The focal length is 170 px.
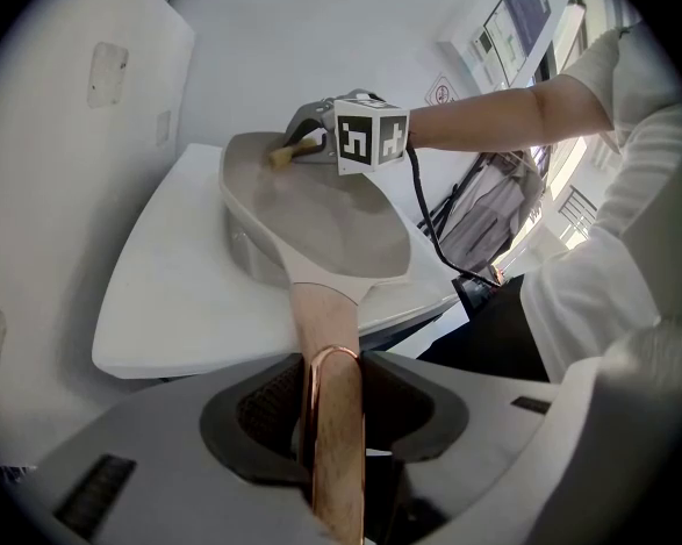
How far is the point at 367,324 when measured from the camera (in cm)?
19.4

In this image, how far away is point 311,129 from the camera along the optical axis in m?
0.229

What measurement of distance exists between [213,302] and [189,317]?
0.021 m

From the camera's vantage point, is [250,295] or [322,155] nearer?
[250,295]

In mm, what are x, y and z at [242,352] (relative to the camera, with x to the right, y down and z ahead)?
(-67, 56, 104)

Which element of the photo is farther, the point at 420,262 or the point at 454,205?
the point at 454,205

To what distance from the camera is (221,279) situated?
13.0 centimetres

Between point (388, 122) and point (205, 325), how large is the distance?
0.801ft

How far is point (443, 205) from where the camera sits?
72.9 centimetres

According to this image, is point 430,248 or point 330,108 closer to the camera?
point 330,108

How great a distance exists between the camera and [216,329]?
4.11 inches

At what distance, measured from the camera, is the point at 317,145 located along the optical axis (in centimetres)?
24.9

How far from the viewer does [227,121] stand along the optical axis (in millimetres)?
256

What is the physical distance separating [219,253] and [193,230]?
0.137ft

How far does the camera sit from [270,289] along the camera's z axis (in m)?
0.150

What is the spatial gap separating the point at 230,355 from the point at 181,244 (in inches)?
4.40

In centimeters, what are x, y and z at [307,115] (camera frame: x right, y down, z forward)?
(-4.7, -23.1, 20.0)
